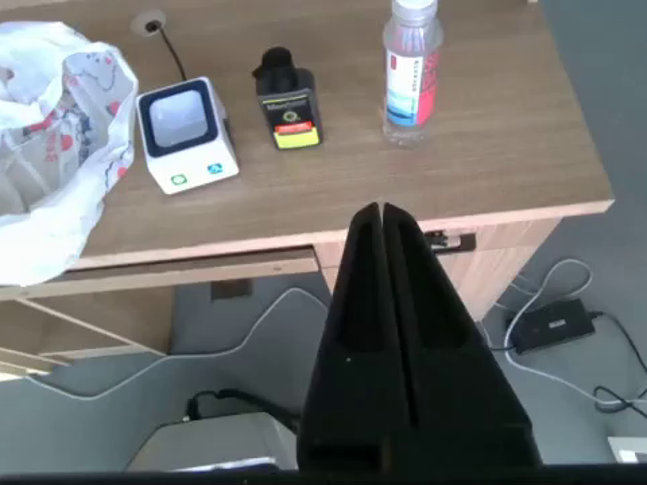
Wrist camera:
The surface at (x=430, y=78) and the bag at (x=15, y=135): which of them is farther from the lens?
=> the bag at (x=15, y=135)
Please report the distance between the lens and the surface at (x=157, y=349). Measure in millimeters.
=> 1183 millimeters
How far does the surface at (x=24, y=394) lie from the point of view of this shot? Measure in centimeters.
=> 122.9 centimeters
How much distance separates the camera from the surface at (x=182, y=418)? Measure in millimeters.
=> 1152 millimeters
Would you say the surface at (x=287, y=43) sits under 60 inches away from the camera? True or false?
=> true
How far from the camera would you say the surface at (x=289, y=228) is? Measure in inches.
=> 20.5 inches
